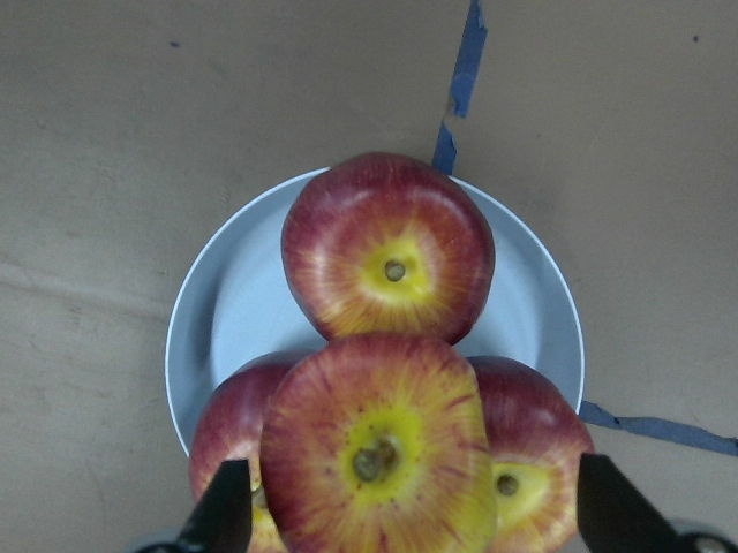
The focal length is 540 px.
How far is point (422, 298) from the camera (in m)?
0.179
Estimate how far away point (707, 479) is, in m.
0.261
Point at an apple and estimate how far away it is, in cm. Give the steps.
Position in the image: (388, 244)
Edges: (281, 243), (493, 249)
Apparent span = sqrt((493 - 281)^2 + (249 - 243)^2) = 212 px
Real span: about 7.3 cm
Depth = focal length * real span / apparent span = 540 * 7.3 / 212 = 18.6 cm
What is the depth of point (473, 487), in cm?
12.4
